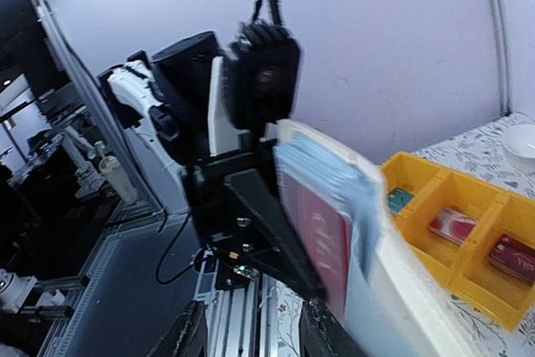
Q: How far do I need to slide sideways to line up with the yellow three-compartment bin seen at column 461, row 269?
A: 28.5 cm to the right, roughly.
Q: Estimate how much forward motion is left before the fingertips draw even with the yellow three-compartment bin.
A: 16.4 cm more.
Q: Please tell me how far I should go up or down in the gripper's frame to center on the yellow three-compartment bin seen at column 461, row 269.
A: You'd move 18.8 cm down.
